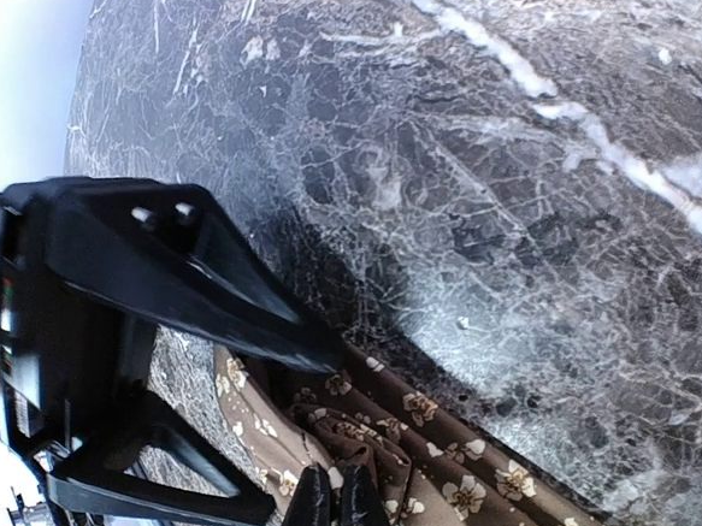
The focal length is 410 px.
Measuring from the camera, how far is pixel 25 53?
0.417 m

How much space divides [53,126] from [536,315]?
0.691m

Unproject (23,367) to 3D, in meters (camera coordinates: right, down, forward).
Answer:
(-0.094, 0.030, 0.090)

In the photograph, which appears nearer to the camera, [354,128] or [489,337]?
[489,337]

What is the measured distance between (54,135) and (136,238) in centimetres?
62.2

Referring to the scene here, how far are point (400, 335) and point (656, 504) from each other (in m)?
0.080

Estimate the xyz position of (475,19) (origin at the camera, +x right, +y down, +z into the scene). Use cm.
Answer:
(3.1, -6.0, 8.7)

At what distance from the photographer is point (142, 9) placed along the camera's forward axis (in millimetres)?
253

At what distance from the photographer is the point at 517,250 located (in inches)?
3.42

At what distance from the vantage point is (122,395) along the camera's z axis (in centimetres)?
14.0

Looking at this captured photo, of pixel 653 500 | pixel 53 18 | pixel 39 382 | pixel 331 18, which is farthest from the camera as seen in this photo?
pixel 53 18

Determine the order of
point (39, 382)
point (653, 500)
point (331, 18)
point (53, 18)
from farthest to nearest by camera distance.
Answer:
point (53, 18), point (331, 18), point (39, 382), point (653, 500)

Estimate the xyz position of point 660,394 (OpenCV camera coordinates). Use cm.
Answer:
(6.3, 2.6, 6.5)

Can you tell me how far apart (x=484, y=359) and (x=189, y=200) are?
98 millimetres

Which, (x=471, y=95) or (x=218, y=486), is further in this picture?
(x=218, y=486)

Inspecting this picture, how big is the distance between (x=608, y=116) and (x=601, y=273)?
32 millimetres

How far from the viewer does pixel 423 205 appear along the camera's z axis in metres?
0.103

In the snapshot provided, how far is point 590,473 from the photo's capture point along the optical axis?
0.074 meters

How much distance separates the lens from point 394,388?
109 mm

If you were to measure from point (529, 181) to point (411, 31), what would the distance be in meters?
0.053

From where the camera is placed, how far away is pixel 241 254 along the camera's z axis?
0.399ft

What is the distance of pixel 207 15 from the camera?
0.177m

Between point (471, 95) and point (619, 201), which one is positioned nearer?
point (619, 201)
